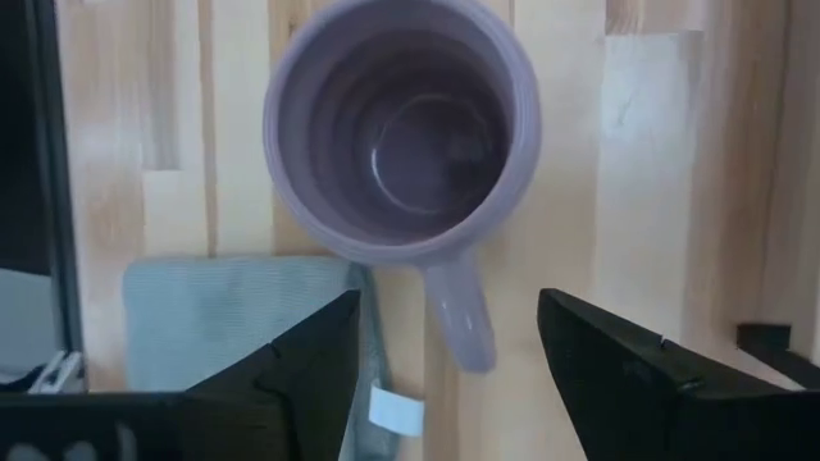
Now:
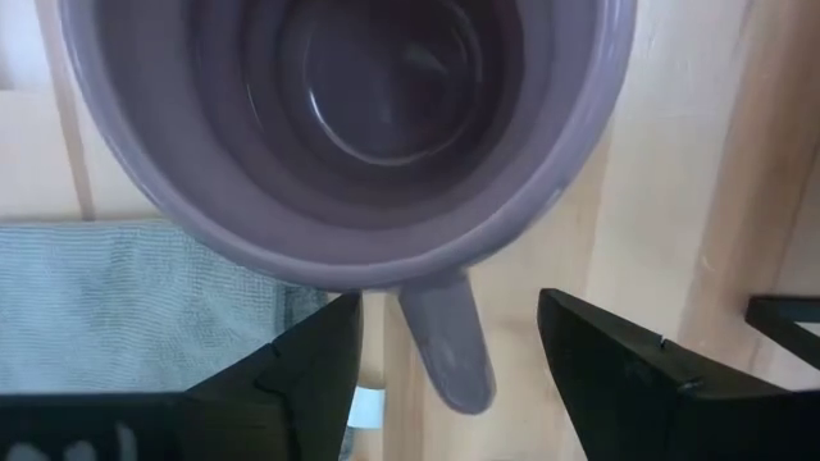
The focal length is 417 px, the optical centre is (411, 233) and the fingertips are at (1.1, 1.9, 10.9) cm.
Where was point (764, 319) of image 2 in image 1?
[754, 346]
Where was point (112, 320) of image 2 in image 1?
[221, 332]
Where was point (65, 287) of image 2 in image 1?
[193, 306]
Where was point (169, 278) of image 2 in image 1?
[266, 299]
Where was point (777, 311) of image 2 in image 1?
[765, 339]
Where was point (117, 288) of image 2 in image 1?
[229, 307]
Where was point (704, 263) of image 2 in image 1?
[690, 295]
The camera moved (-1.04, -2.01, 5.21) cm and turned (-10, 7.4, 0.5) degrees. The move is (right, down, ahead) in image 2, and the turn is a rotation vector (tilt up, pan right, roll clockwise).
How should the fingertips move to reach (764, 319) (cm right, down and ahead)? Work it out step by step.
Same point in image 1: (754, 346)
Lens distortion: small
With the camera's turn undone = (754, 346) rotated by (10, -7.4, -0.5) degrees = (665, 262)
Disparity in x = 665 - 764 = -99 px
Pixels from centre = 665 - 411 = 254 px
Depth = (focal length × move right - pixels from centre × move ahead) / disparity = (417 × (-1.04) - 254 × 5.21) / (-99) = (-433.68 - 1323.34) / (-99) = -1757.02 / (-99) = 17.7 cm
Right of the camera ≈ 15.2 cm
Down from the camera ≈ 3.7 cm
From the fingertips = (right, down, depth) - fingertips = (15.2, 3.7, 17.7) - (1.1, 1.9, 10.9) = (14.1, 1.8, 6.8) cm
If I closed now, would that point be between the fingertips? no
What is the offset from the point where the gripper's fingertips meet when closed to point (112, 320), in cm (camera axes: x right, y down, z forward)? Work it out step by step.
Same point in image 1: (221, 332)
Lens distortion: small
With the camera's turn undone = (221, 332) rotated by (10, -7.4, -0.5) degrees = (158, 264)
Disparity in y = 264 - 320 = -56 px
Pixels from centre = 264 - 233 = 31 px
Depth = (focal length × move down - pixels from centre × move ahead) / disparity = (417 × (-2.01) - 31 × 5.21) / (-56) = (-838.17 - 161.51) / (-56) = -999.68 / (-56) = 17.9 cm
Right of the camera ≈ -13.0 cm
Down from the camera ≈ 3.8 cm
From the fingertips = (right, down, depth) - fingertips = (-13.0, 3.8, 17.9) - (1.1, 1.9, 10.9) = (-14.1, 1.9, 7.0) cm
If I closed now, would that point be between the fingertips? no
